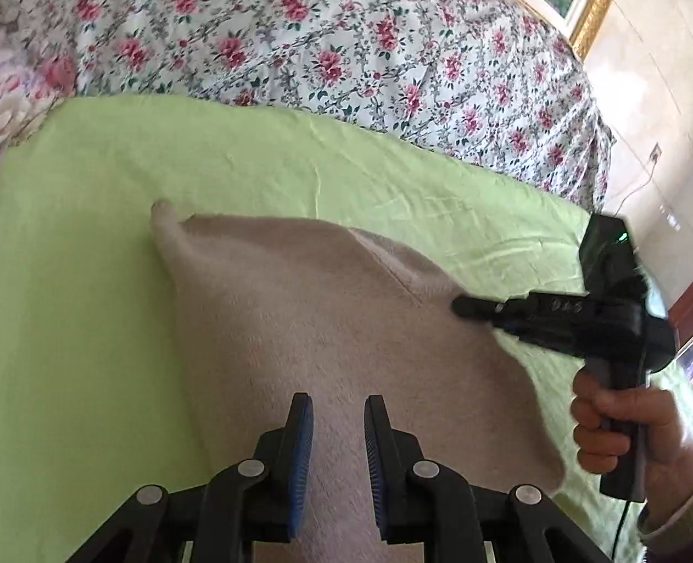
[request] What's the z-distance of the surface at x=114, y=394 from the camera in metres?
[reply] 0.17 m
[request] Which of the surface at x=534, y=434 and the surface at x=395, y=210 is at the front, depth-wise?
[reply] The surface at x=534, y=434
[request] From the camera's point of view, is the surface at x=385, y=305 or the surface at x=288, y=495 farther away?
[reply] The surface at x=385, y=305
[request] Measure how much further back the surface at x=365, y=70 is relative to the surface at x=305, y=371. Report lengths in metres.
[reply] 0.27 m
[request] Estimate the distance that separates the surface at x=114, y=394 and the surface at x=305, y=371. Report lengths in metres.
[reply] 0.13 m
